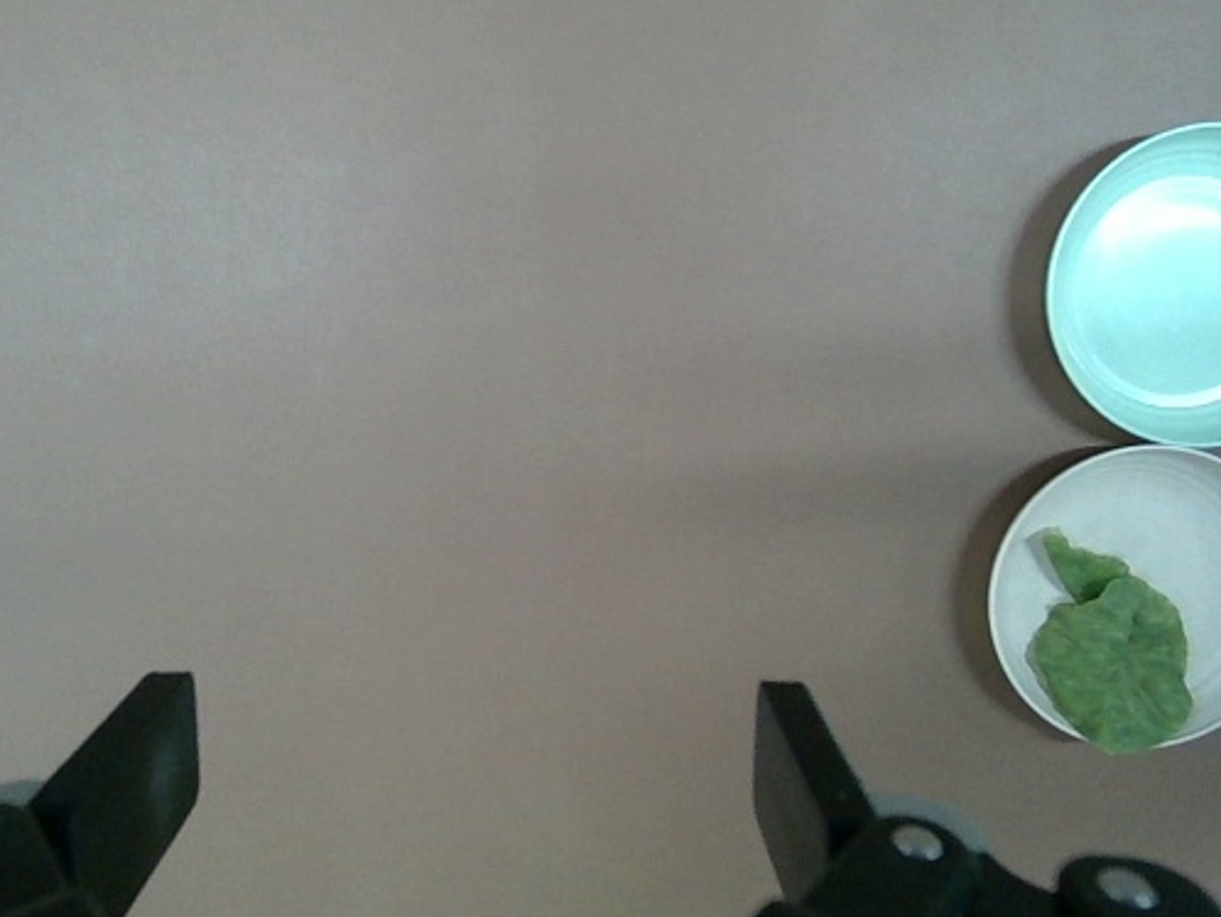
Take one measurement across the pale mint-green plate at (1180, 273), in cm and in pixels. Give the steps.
True size ≈ 19.3 cm
Edges: (1180, 128), (1180, 445)
Apparent size = 445 − 128 = 317 px
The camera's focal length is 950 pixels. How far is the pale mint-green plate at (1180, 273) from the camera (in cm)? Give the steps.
Depth = focal length × true size / apparent size = 950 × 19.3 / 317 = 57.8 cm
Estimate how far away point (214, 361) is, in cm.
60.6
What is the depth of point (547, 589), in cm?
62.0
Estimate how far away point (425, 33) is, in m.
0.584
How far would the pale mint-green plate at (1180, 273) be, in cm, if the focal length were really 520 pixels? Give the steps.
Depth = focal length × true size / apparent size = 520 × 19.3 / 317 = 31.7 cm
